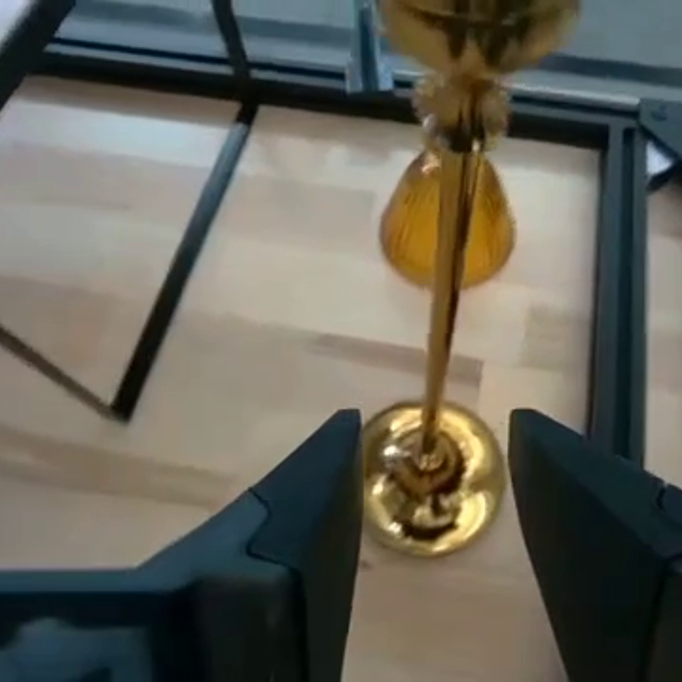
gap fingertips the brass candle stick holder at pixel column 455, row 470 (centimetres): 14.6
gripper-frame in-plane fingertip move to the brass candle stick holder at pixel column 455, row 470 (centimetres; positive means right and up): 1.6, -8.3
